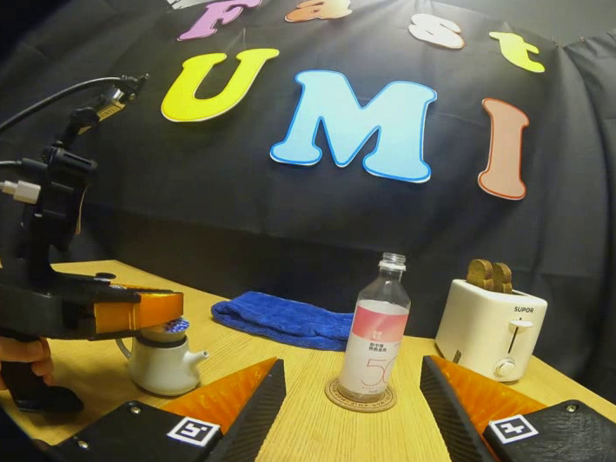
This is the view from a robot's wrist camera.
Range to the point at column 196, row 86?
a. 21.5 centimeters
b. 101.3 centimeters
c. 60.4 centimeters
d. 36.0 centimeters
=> c. 60.4 centimeters
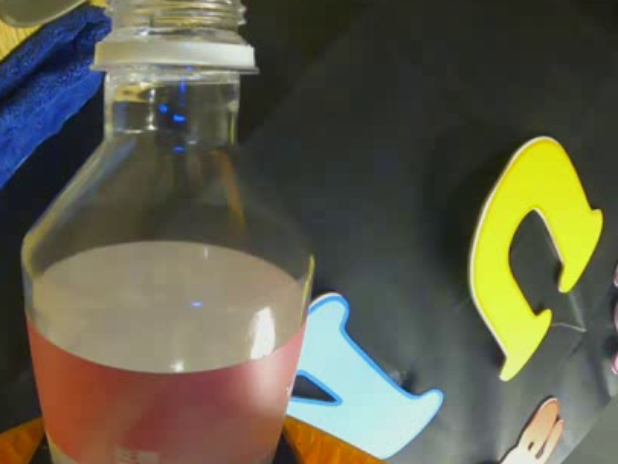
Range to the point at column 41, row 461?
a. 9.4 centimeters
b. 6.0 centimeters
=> a. 9.4 centimeters
